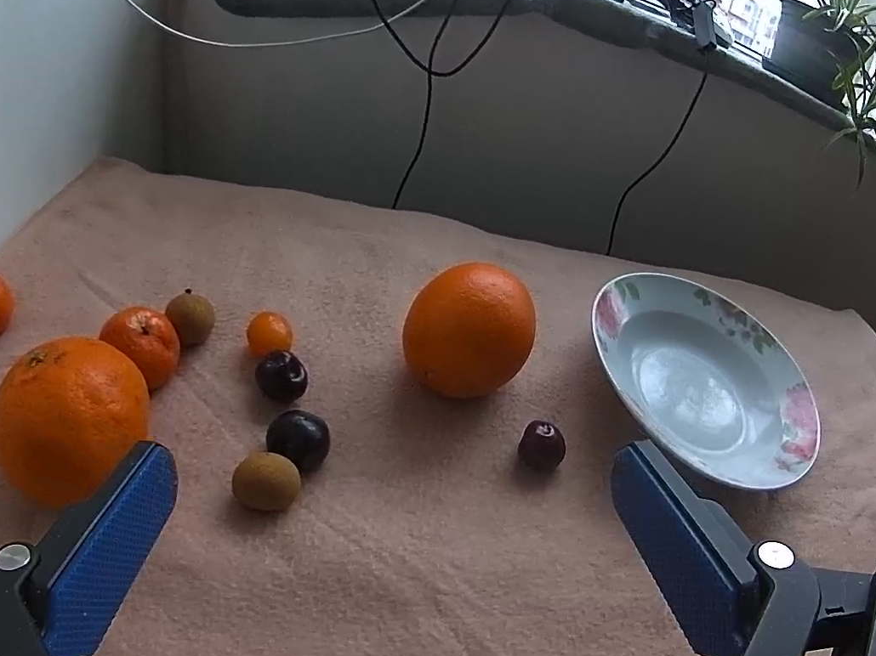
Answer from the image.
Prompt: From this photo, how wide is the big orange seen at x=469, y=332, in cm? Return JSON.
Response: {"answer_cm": 6}

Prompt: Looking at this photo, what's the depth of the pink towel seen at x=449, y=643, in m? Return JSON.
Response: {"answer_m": 0.16}

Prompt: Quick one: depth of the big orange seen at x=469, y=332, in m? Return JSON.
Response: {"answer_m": 0.24}

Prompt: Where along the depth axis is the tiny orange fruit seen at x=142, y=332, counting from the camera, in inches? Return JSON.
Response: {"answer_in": 9}

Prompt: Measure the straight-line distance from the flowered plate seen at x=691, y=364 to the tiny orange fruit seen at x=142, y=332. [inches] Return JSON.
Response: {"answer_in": 13}

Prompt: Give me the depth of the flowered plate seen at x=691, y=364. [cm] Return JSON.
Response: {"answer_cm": 31}

